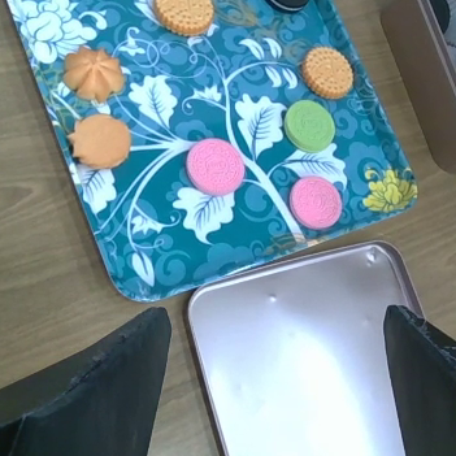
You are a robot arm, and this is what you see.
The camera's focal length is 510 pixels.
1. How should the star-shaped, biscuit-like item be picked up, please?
Please grip it gently by its sides, as it may be fragile.
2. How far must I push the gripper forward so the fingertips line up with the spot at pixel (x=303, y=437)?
5.0 centimeters.
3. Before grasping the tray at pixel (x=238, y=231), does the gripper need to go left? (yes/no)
Yes.
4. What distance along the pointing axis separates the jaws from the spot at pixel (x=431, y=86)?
32.9 centimeters.
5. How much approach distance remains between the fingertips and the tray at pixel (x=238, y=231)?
17.5 centimeters.
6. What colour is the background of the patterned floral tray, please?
Teal blue
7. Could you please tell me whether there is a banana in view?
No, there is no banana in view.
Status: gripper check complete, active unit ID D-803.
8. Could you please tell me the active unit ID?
D-803
